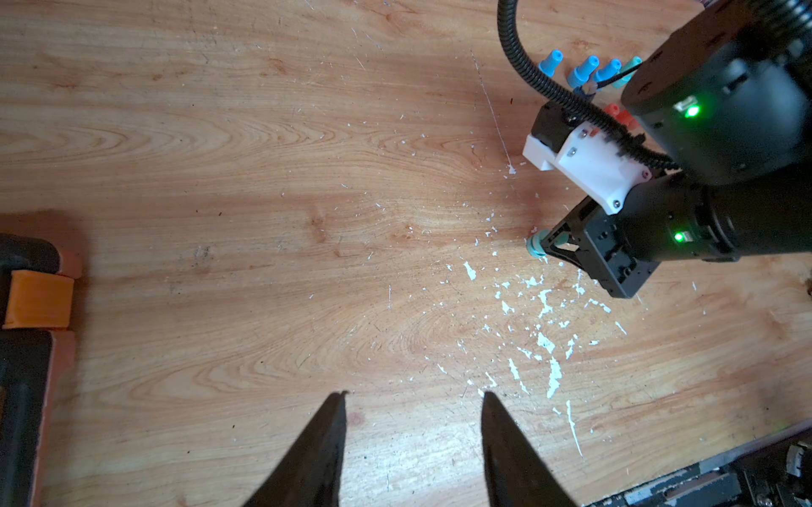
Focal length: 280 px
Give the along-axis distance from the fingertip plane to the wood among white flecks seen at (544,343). 6.7 in.
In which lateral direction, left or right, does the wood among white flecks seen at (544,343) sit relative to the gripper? Right.
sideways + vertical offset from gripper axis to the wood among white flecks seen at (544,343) Right by 5.8 in and down by 5.6 in.
